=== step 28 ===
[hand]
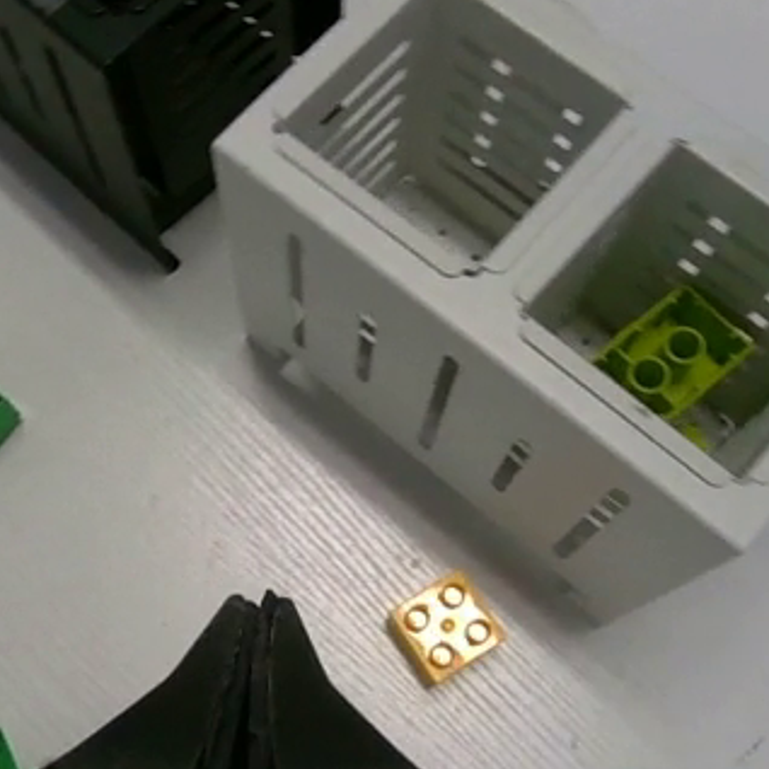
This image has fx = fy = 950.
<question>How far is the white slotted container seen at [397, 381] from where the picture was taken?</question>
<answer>about 32.0 centimeters</answer>
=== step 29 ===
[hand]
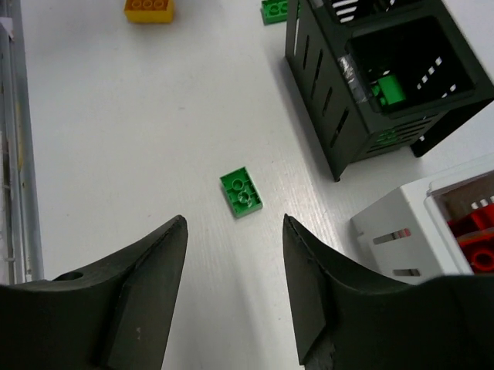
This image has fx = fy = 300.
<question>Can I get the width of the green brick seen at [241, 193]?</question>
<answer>about 3.6 centimeters</answer>
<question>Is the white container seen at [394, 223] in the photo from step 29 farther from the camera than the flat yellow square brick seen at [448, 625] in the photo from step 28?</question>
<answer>nope</answer>
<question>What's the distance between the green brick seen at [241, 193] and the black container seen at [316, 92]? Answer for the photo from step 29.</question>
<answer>about 13.5 centimeters</answer>
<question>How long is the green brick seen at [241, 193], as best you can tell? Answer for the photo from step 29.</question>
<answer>about 5.2 centimeters</answer>
